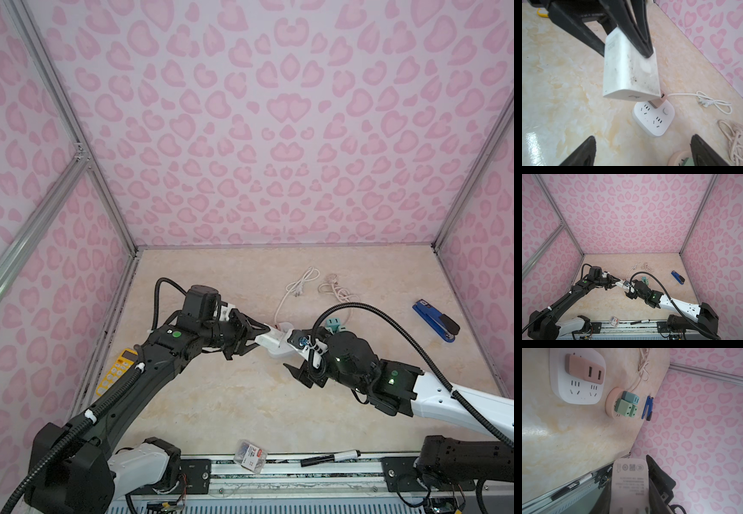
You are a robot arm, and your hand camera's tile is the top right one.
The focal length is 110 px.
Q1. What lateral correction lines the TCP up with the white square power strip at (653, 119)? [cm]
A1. 2.8 centimeters to the right

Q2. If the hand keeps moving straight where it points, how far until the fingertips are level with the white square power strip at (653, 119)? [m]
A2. 0.136 meters

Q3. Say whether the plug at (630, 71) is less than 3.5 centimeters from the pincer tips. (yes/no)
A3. no

